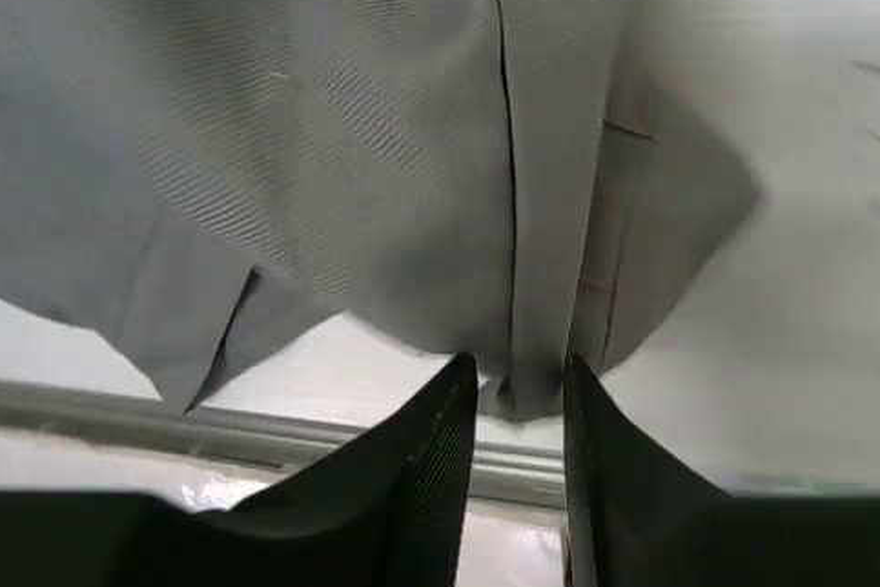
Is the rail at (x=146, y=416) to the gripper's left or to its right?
left

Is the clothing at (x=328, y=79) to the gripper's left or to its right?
left

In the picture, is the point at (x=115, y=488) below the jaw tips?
yes

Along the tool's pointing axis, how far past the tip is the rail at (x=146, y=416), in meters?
0.082 m

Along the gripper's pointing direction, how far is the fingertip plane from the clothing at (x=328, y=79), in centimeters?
2.1 cm

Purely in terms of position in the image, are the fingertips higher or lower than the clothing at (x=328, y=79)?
lower

